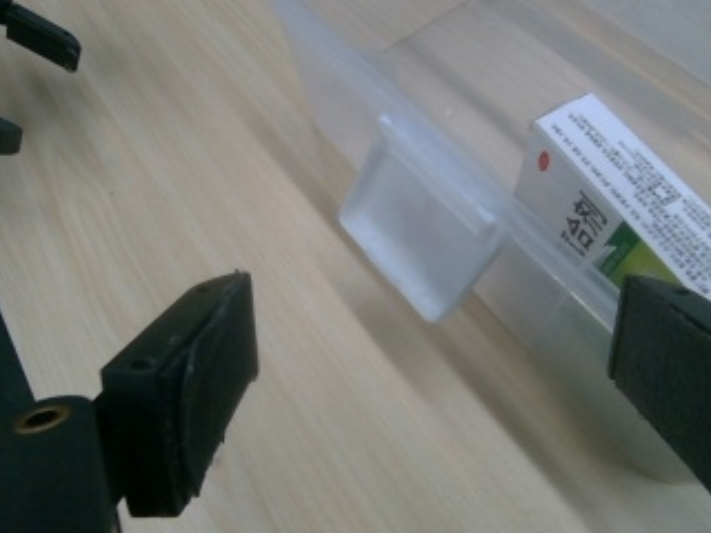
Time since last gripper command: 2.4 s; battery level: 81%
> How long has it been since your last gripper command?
2.4 seconds
> Length of the straight line joining the spot at column 116, row 185 and the carton seen at column 652, row 234? Tell me briefly.
Somewhere around 30.3 centimeters.
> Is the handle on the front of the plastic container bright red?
No, it's clear, whitish plastic.
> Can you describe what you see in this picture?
Your black gripper jaws are around the edge of a clear plastic container with a small printed box inside, on a light wood-grain surface.
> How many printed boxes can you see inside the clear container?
One
